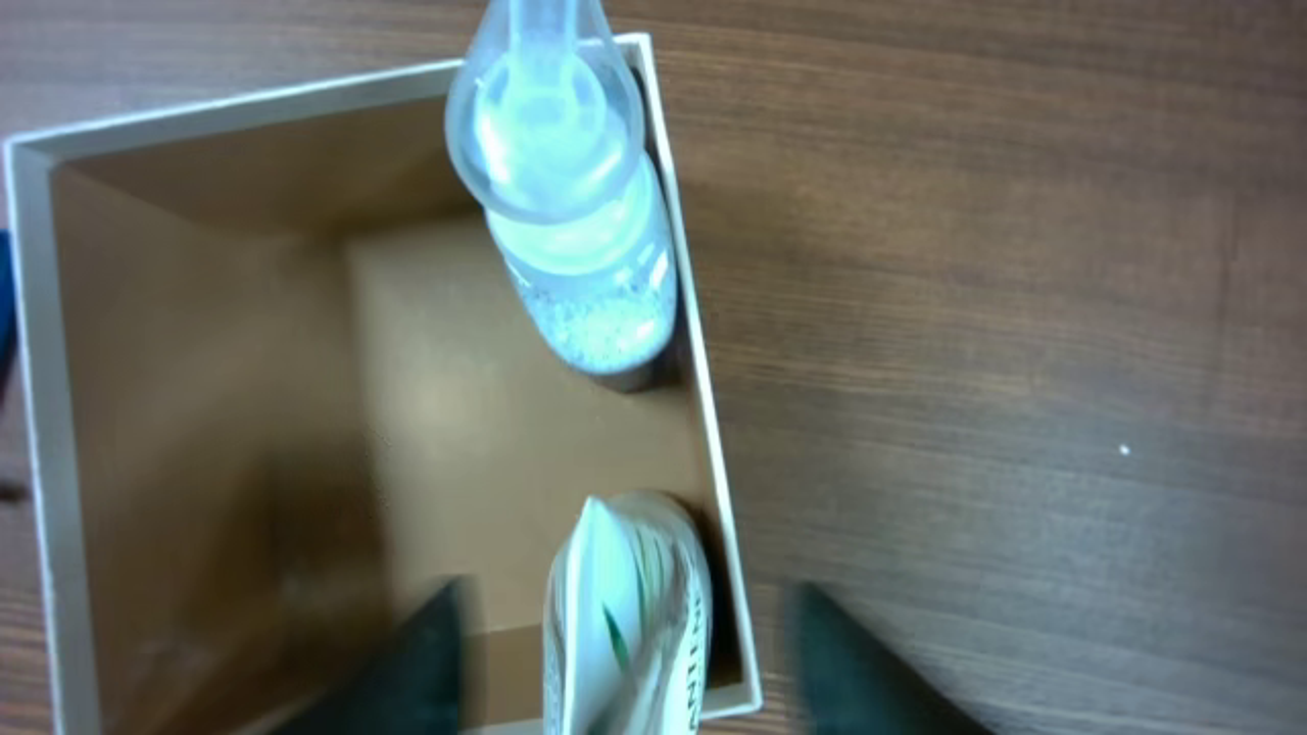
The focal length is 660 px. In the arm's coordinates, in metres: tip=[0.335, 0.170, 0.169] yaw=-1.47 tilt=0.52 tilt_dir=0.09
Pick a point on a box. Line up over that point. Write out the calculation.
Box: pixel (323, 439)
Going straight down, the gripper lands at: (648, 491)
Offset right in the picture ≈ -0.137 m
Offset up in the picture ≈ 0.020 m
Picture right, in the arm's axes = (cos(yaw), sin(yaw)) = (cos(-1.47), sin(-1.47)) = (0.101, -0.995)
Picture up, in the arm's axes = (-sin(yaw), cos(yaw)) = (0.995, 0.101)
Move = offset right · picture right + offset up · picture up = -0.137 · (0.101, -0.995) + 0.020 · (0.995, 0.101) = (0.006, 0.138) m
Target = tip + move = (0.335, 0.170) + (0.006, 0.138) = (0.341, 0.308) m
Length of the move = √(0.006² + 0.138²) = 0.138 m
Lined up before moving (within 0.02 m)? 0.138 ≥ 0.02, so no
